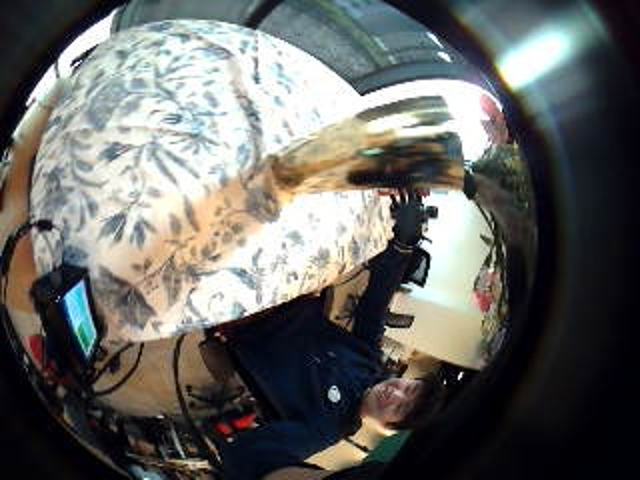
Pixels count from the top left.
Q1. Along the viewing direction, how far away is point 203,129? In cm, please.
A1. About 22.4 centimeters

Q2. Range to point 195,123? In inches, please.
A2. About 8.4 inches

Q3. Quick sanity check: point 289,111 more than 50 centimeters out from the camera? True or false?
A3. False

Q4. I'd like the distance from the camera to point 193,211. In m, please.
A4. About 0.239 meters

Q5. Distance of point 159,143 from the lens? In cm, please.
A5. About 18.8 centimeters

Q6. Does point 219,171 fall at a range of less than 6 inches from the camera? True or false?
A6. False

